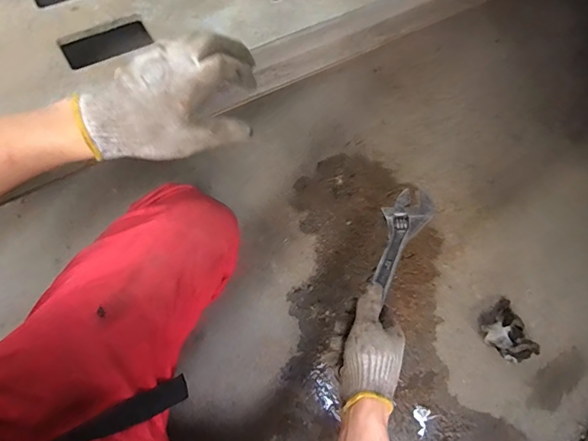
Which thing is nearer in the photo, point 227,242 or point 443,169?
point 227,242

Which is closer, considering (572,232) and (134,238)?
(134,238)

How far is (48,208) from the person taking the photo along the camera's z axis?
86.4 cm

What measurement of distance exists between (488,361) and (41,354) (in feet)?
2.54

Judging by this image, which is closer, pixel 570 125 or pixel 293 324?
pixel 293 324

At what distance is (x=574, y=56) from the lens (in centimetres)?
105.5

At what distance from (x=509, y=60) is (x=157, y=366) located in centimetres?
105.0

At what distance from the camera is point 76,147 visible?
1.247ft

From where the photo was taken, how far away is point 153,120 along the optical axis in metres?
0.38

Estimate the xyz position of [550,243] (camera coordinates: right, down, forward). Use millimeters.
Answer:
(556, 51, 890)

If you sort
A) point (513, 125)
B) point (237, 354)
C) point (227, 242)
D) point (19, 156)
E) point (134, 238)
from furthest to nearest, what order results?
1. point (513, 125)
2. point (237, 354)
3. point (227, 242)
4. point (134, 238)
5. point (19, 156)

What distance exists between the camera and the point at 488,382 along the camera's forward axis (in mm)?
818

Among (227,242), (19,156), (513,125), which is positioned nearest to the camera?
(19,156)

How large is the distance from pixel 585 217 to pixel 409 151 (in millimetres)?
402

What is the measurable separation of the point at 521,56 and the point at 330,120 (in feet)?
1.69

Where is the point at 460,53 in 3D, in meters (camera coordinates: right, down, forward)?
(0.420, -0.423, 1.040)

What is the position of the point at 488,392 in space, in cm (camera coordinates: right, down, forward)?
(38.5, 34.1, 81.4)

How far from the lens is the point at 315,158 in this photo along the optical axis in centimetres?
94.1

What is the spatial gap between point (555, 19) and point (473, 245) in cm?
64.1

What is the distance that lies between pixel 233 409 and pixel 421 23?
80.5cm

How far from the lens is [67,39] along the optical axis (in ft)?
1.71

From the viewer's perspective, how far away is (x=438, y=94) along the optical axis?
3.342 feet

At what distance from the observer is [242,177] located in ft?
3.00
